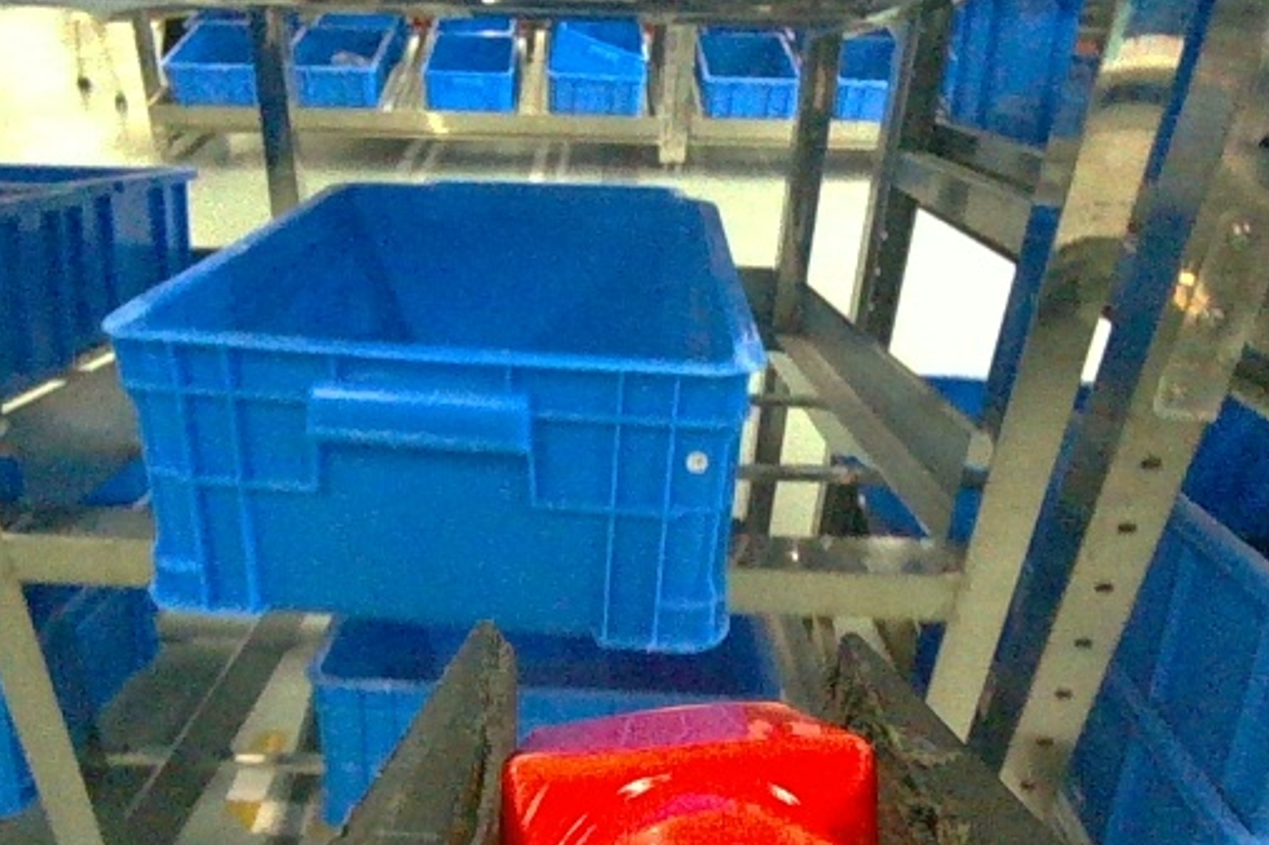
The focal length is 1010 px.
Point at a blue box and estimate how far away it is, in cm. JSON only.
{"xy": [432, 402], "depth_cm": 47.0}
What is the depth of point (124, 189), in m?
1.116
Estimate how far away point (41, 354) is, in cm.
93.8
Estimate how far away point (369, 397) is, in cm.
47.3
